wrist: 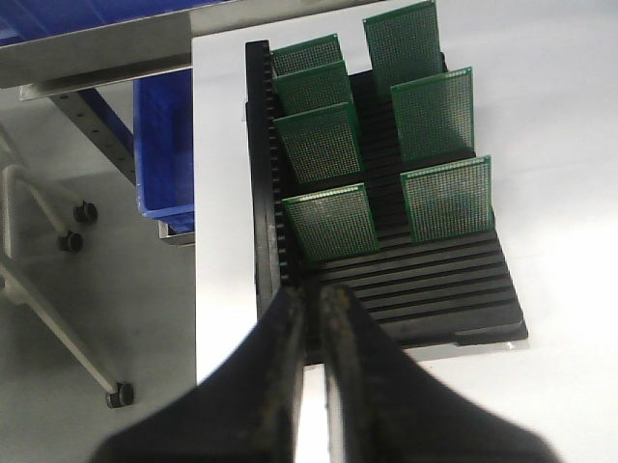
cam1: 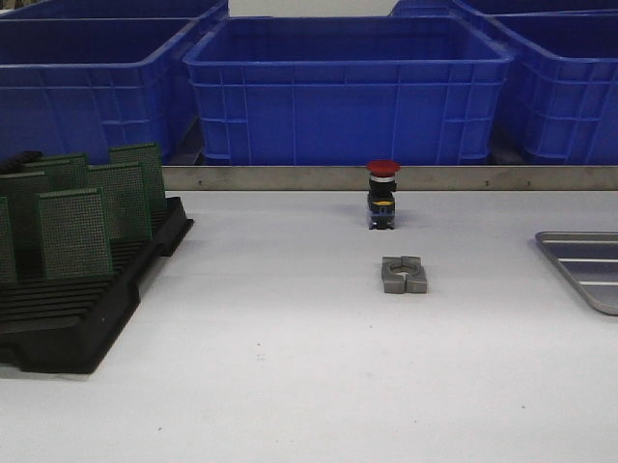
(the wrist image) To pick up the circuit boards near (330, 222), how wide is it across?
About 5.8 cm
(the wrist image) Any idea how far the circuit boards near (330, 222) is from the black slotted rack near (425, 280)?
About 8.5 cm
